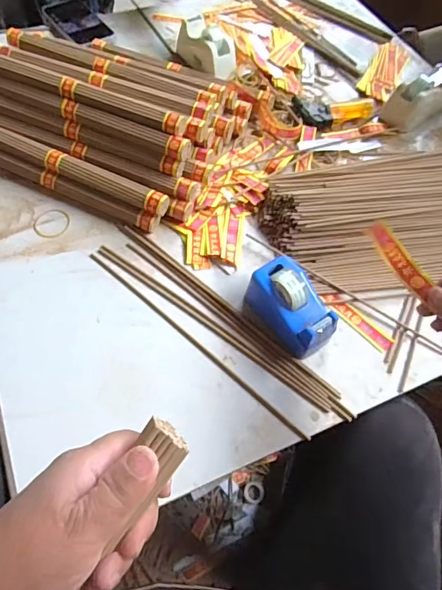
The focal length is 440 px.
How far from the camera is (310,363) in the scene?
49.0 cm

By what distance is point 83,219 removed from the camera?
55.2 cm

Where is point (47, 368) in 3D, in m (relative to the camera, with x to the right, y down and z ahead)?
(-0.180, 0.075, 0.454)

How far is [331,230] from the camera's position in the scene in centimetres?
54.3

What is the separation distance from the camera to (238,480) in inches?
32.25

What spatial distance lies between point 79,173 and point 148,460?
16.76 inches

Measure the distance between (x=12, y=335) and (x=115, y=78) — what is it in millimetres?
360

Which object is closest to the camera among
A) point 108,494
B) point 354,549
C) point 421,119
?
point 108,494

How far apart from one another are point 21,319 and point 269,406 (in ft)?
0.912

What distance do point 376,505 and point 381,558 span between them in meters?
0.042

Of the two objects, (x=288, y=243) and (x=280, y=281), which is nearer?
(x=280, y=281)

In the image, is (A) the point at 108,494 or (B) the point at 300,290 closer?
(A) the point at 108,494

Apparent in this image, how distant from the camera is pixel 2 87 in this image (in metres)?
0.569

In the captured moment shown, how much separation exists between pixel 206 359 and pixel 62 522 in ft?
0.909

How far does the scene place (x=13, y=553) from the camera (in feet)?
0.655

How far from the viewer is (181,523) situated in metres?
0.780

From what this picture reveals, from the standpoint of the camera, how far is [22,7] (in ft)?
2.655

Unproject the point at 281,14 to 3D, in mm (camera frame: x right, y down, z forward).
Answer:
(113, -522, 806)

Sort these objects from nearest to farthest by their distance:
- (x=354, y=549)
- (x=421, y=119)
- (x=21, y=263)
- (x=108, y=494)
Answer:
1. (x=108, y=494)
2. (x=354, y=549)
3. (x=21, y=263)
4. (x=421, y=119)

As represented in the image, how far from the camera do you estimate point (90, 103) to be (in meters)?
0.540

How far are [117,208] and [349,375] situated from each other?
0.337m

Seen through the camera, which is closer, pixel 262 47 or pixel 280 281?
pixel 280 281

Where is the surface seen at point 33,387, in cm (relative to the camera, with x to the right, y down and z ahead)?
(-19.0, 9.3, 44.5)
